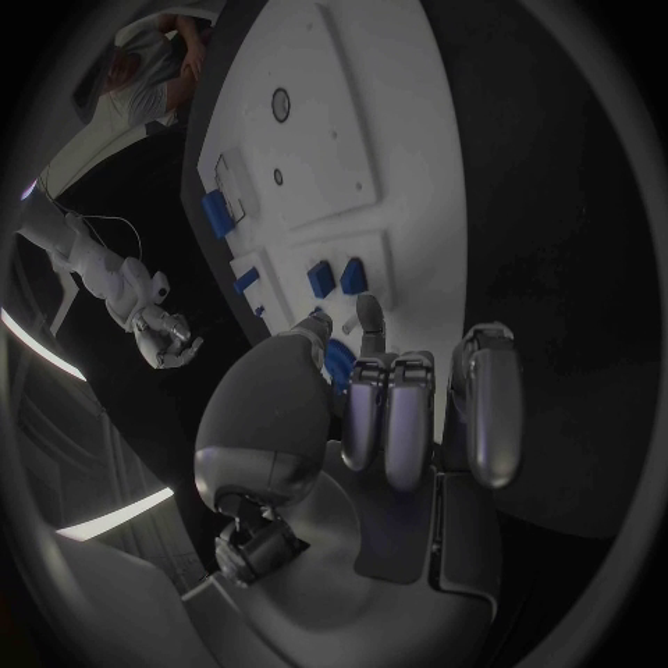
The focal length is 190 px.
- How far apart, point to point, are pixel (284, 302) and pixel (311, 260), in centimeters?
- 11.1 centimeters
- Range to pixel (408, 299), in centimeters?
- 13.3 centimeters
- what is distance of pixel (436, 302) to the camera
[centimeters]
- 11.7 centimeters
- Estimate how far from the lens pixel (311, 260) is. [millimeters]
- 172 millimeters
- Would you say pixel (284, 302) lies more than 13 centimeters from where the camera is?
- yes
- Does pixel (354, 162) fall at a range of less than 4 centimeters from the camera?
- no
